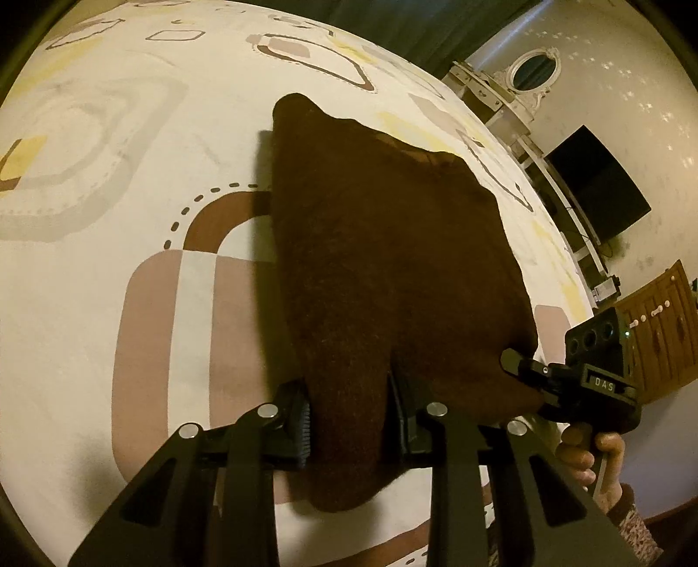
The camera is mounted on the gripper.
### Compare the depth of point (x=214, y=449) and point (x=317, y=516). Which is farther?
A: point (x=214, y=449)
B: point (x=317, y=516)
B: point (x=317, y=516)

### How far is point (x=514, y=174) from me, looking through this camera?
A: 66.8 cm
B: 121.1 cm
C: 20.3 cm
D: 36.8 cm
A: 66.8 cm

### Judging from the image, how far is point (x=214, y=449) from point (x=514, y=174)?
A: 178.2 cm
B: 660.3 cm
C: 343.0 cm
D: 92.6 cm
D: 92.6 cm

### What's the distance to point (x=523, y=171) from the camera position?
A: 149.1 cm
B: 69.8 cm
A: 149.1 cm

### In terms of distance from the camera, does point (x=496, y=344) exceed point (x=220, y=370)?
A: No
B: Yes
B: Yes

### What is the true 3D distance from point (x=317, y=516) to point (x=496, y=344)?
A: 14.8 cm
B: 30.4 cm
A: 14.8 cm

